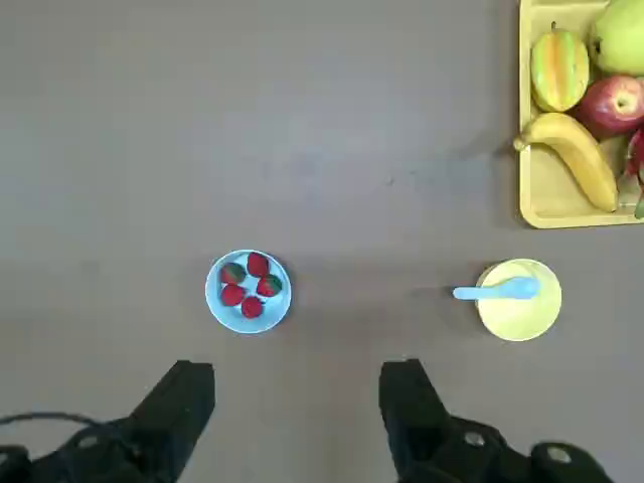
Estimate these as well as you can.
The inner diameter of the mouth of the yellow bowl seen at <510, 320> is 10.7 centimetres.
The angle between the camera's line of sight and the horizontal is 83 deg.
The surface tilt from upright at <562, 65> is 52 deg.
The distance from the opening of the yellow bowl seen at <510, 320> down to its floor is 4.0 centimetres.
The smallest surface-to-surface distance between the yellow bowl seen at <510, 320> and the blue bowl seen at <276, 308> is 26.1 centimetres.
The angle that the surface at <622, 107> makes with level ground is 8 deg.
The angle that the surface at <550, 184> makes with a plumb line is 89 deg.
